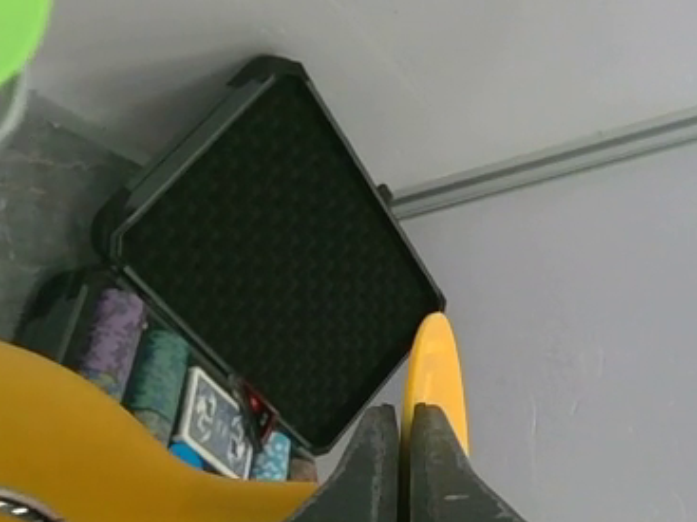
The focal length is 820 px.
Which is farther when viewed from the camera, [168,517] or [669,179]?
[669,179]

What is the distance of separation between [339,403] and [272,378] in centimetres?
9.4

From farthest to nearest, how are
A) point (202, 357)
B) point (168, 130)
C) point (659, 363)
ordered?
point (659, 363) > point (168, 130) > point (202, 357)

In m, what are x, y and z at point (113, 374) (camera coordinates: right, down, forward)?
(-0.153, 0.076, 0.550)

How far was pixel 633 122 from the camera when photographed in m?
0.848

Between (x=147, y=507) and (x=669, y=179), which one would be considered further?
(x=669, y=179)

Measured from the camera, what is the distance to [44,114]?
0.661 meters

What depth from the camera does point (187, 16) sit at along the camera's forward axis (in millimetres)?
610

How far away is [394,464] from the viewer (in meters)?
0.112

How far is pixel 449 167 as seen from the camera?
90.4 cm

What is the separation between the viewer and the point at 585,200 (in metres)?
0.885

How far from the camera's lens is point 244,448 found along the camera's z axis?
67.6cm

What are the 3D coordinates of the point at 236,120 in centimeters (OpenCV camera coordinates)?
(-8.2, -10.4, 63.4)

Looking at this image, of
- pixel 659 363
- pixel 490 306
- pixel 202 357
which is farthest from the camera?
pixel 490 306

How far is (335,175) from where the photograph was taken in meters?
0.709

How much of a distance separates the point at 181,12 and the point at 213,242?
0.553 ft

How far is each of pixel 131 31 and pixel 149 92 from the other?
8.1cm

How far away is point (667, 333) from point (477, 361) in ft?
0.671

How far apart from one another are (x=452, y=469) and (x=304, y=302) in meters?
0.630

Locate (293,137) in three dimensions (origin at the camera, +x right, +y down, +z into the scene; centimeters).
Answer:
(-4.2, -9.7, 67.0)

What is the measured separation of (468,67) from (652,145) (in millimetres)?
262

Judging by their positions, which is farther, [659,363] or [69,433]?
[659,363]

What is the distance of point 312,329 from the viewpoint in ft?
2.458
